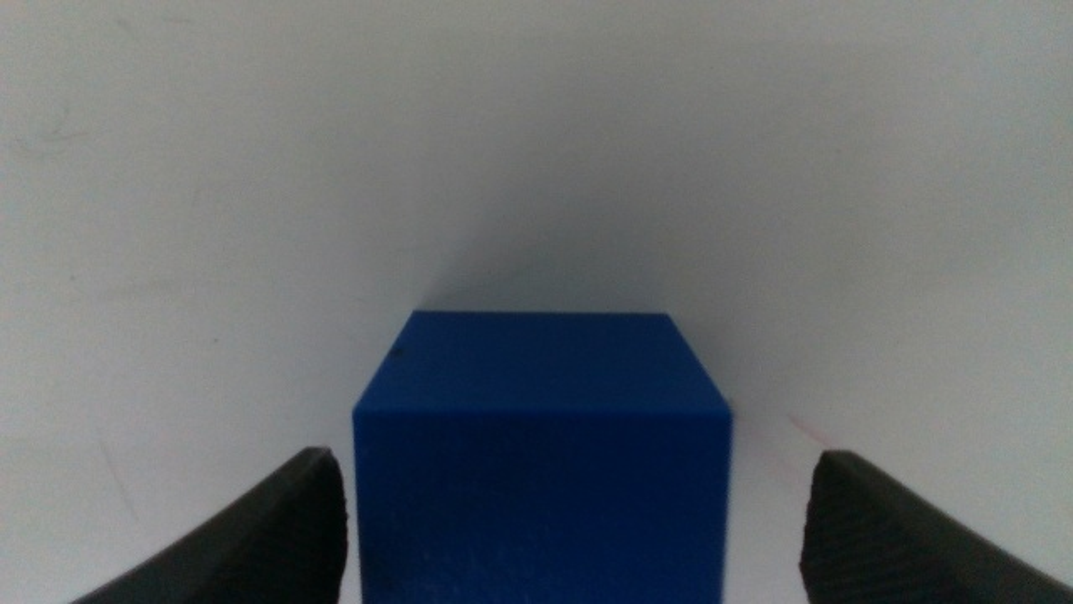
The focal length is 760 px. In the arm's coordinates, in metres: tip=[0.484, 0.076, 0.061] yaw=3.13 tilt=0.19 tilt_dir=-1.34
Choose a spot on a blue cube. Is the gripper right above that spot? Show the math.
Blue cube: pixel (540, 452)
Spot straight below the gripper: (579, 502)
Offset right in the picture ~ -0.005 m
Offset up in the picture ~ 0.012 m
Picture right, in the arm's axes = (cos(yaw), sin(yaw)) = (cos(3.13), sin(3.13)) = (-1.000, 0.012)
Picture up, in the arm's axes = (-sin(yaw), cos(yaw)) = (-0.012, -1.000)
Move = offset right * picture right + offset up * picture up = -0.005 * (-1.000, 0.012) + 0.012 * (-0.012, -1.000) = (0.005, -0.012) m
New position = tip + move = (0.484, 0.076) + (0.005, -0.012) = (0.489, 0.064) m
Length of the move = sqrt(0.005**2 + (-0.012)**2) = 0.013 m
Lined up (within 0.02 m)? 0.013 < 0.02, so yes
